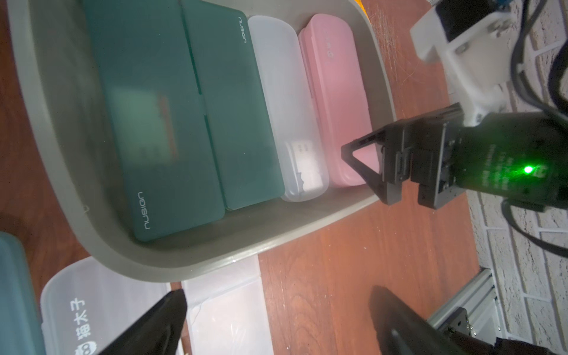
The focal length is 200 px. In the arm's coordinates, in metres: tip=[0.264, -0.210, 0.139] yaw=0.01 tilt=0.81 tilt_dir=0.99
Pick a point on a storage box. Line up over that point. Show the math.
Storage box: pixel (214, 261)
Going straight down, the gripper lands at: (237, 267)
Error right in the image ≈ -0.016 m
Error up in the image ≈ 0.006 m
Image right, in the arm's axes = (cos(yaw), sin(yaw)) = (cos(0.01), sin(0.01)) = (1.000, 0.010)
Image up, in the arm's axes = (-sin(yaw), cos(yaw)) = (-0.010, 1.000)
Move = error right · image right + error up · image up = -0.016 · (1.000, 0.010) + 0.006 · (-0.010, 1.000) = (-0.016, 0.006) m
Target = tip + move = (0.264, -0.210) + (-0.016, 0.006) = (0.248, -0.204) m
Distance to move = √((-0.016)² + 0.006²) = 0.017 m
Already lined up (within 0.02 m)? 0.017 < 0.02, so yes
